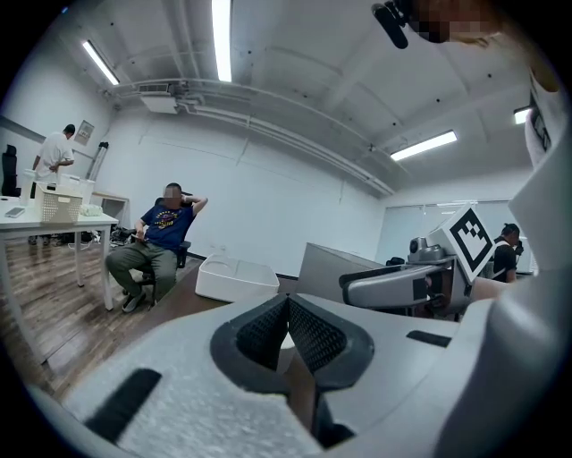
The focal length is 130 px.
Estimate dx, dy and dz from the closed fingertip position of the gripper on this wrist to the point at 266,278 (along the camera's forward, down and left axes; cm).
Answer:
(36.0, 12.9, 7.5)

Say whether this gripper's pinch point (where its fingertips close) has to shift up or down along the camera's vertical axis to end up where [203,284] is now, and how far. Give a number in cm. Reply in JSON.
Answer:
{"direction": "down", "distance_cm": 10.6}

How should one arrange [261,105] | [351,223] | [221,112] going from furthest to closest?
[351,223]
[261,105]
[221,112]

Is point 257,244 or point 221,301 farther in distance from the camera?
point 257,244

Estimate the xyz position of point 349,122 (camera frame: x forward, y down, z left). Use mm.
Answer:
(2350, -2363, -1415)

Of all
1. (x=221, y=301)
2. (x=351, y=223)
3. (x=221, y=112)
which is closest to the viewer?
(x=221, y=301)

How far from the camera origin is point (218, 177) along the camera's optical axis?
236.9 cm

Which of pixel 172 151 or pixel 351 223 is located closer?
pixel 172 151

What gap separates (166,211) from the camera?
42.27 inches

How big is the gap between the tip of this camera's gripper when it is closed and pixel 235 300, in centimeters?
33.7

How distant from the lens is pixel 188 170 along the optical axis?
7.209 ft

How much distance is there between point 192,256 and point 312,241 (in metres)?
2.502

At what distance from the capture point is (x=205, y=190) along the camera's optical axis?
2.317 metres

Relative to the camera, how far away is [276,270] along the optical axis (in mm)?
2761

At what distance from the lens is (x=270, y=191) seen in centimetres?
263.8

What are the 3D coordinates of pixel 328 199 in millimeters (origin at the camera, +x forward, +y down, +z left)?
(2965, -659, -994)

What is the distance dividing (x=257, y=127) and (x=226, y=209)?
5.400ft

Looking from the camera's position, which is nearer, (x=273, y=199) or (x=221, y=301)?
(x=221, y=301)

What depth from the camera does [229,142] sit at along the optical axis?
238.1cm

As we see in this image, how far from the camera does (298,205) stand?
2.796 m

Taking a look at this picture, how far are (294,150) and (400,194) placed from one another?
9.232 feet

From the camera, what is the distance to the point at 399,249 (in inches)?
96.93

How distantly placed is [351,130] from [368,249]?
2816 mm

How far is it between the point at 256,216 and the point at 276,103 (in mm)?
2354

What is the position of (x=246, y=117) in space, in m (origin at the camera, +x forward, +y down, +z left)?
(1.876, -1.911, 0.668)

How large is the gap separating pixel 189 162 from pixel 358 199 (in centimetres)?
399.2

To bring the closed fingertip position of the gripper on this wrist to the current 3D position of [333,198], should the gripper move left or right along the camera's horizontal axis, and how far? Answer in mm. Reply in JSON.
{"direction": "right", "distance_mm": 1132}
